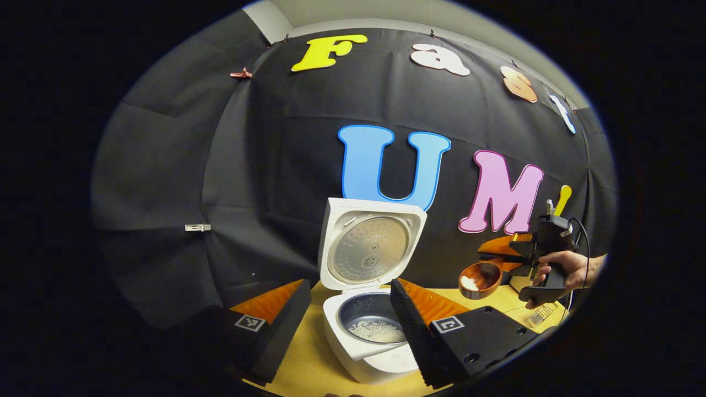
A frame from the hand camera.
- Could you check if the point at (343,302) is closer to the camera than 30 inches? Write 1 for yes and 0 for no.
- 1
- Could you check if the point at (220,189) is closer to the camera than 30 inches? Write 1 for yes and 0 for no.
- 1
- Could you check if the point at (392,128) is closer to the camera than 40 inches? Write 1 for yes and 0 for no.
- 1
